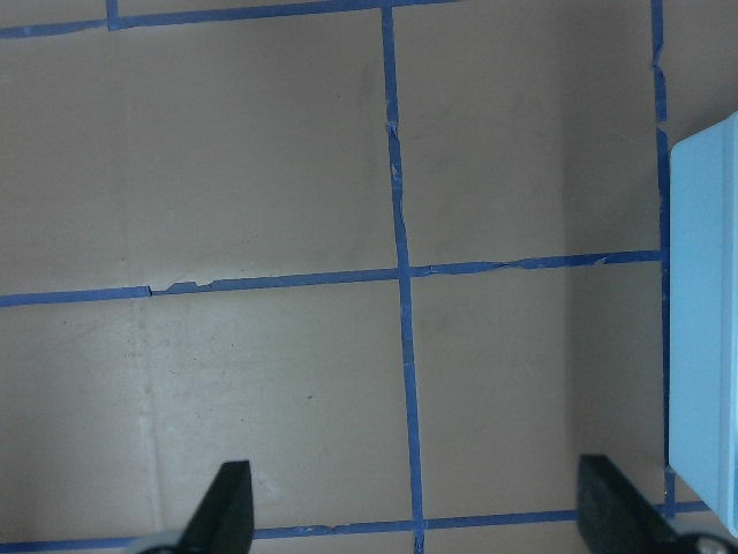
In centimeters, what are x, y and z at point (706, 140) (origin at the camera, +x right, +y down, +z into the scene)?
(25.8, -10.4, 41.5)

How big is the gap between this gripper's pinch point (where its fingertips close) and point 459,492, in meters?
0.377

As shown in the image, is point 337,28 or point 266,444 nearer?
point 337,28

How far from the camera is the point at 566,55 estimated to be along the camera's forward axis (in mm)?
466

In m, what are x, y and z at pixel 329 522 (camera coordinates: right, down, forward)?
(-0.044, 0.236, 0.504)

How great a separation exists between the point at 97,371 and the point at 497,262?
38.2cm

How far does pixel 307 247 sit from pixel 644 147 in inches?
12.32

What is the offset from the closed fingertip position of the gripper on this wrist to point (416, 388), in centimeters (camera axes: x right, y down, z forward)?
(2.7, 4.6, 33.3)

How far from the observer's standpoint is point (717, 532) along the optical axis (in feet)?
1.636

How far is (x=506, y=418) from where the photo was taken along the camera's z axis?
494mm

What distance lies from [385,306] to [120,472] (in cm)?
29.6

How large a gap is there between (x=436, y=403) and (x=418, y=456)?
5.4 centimetres

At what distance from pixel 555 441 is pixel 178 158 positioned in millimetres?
430

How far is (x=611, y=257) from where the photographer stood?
0.481 metres

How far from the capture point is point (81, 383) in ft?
1.622

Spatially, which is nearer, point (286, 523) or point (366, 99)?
point (366, 99)

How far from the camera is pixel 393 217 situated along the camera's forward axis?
480mm

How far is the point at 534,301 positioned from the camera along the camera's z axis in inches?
19.08

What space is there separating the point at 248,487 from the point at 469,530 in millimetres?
425

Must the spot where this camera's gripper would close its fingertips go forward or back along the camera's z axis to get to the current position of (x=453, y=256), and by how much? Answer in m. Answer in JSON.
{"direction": "forward", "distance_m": 0.322}

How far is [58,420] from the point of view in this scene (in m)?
0.497

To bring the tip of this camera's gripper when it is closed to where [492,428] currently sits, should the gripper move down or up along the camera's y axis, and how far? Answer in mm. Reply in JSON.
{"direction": "down", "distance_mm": 84}

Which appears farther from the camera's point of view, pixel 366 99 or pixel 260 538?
pixel 260 538

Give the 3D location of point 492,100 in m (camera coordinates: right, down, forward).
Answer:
(0.103, -0.152, 0.470)

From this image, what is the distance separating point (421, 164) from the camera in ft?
1.560
